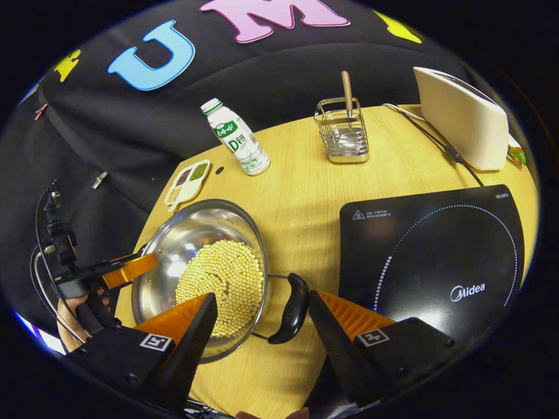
Input: How far from the camera would you say the bottle located at (236,137) is? Reply in plain English.
Output: Roughly 325 millimeters.
Input: Relative to the camera, is the surface at (241,310) nearer than the steel pot located at (201,262)?
Output: Yes.
Input: Distance between the bottle located at (236,137) and the steel pot located at (201,262) please
Reply in plain English.
Output: Straight line: 267 millimeters.
Input: State how much farther from the camera the surface at (274,171) is than the surface at (299,349). Reply in plain English.
Output: My estimate is 228 millimeters.
Input: The surface at (186,267) is it farther from camera than the surface at (316,316)?
Output: Yes.
